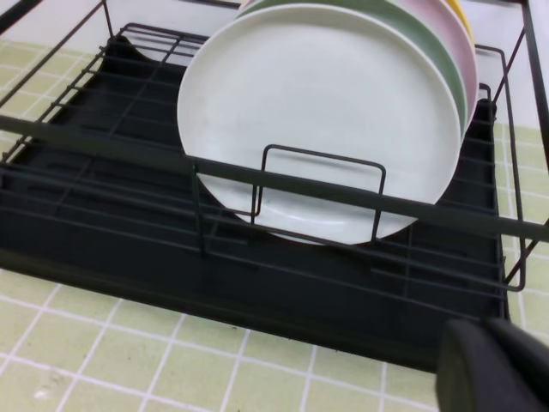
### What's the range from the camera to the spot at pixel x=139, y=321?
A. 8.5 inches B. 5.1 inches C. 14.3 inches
C

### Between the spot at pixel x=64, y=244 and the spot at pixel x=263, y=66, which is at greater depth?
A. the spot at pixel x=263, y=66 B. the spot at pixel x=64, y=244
B

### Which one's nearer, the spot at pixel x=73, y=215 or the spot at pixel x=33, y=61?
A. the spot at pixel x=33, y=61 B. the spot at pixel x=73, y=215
B

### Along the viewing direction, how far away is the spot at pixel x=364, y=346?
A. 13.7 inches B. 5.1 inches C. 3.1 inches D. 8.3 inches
A

